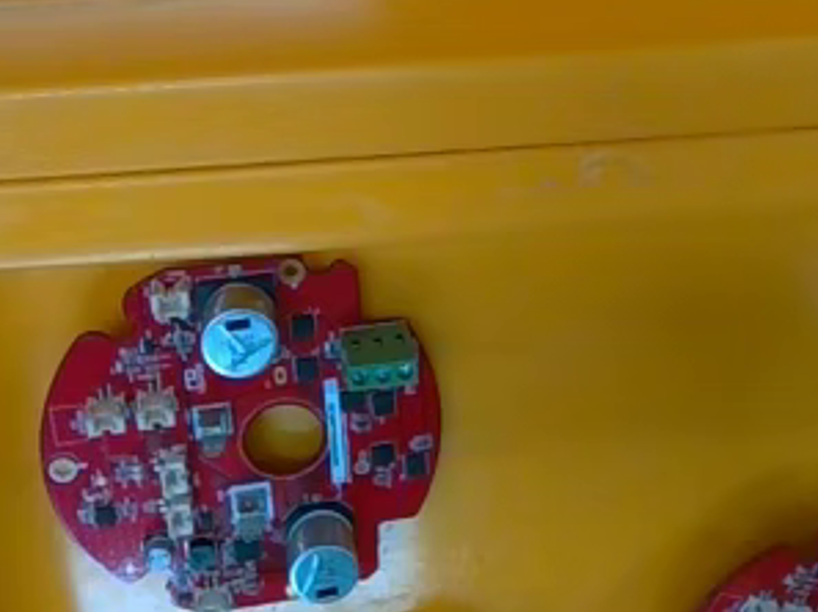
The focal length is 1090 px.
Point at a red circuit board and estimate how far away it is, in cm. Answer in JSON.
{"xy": [111, 436], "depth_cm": 24.4}
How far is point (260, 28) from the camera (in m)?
0.198
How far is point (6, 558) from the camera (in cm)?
26.9
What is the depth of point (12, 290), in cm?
24.4
